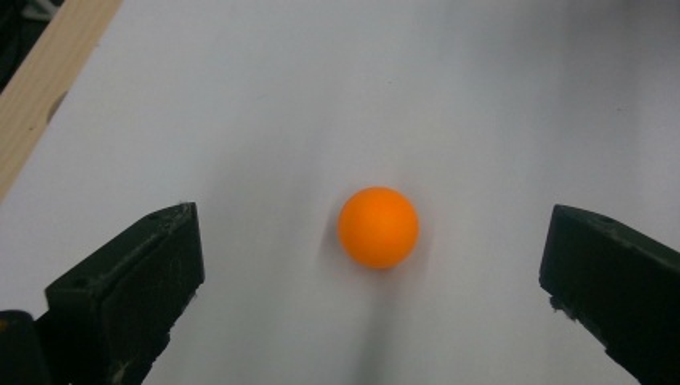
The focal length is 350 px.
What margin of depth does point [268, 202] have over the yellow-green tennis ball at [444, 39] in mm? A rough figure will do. I can't answer that: there isn't a yellow-green tennis ball in the photo.
